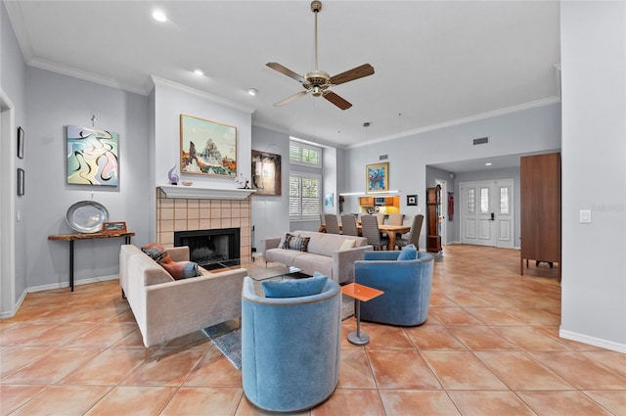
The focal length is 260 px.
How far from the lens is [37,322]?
9.00ft

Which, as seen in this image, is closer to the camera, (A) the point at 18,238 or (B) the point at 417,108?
(A) the point at 18,238

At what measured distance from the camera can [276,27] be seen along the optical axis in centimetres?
309

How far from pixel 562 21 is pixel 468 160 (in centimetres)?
422

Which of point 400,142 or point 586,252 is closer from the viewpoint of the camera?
point 586,252

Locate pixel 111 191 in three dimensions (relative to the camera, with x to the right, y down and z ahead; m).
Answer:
(-3.31, -0.27, 4.34)

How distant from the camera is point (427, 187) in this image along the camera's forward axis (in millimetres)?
7137

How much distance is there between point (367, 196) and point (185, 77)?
5756 mm

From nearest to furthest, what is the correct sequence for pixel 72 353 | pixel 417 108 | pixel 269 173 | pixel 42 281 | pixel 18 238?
1. pixel 72 353
2. pixel 18 238
3. pixel 42 281
4. pixel 417 108
5. pixel 269 173

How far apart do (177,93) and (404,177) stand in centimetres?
586

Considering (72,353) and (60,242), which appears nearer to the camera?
(72,353)

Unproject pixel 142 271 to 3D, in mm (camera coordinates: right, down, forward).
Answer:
(-1336, 498, 2059)

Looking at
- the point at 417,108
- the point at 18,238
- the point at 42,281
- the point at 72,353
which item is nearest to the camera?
the point at 72,353

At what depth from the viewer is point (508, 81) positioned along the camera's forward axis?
4457 mm

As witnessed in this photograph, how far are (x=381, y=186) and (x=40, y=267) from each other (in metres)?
7.47

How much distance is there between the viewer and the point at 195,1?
2.71m

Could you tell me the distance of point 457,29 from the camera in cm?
315

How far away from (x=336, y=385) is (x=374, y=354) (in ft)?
1.68

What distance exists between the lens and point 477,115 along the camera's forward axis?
6027mm

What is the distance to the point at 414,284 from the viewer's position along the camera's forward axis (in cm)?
257

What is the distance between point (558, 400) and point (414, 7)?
3.54 meters

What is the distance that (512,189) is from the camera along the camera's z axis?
25.1ft

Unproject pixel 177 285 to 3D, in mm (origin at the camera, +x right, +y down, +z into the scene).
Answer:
(-1087, 620, 2109)
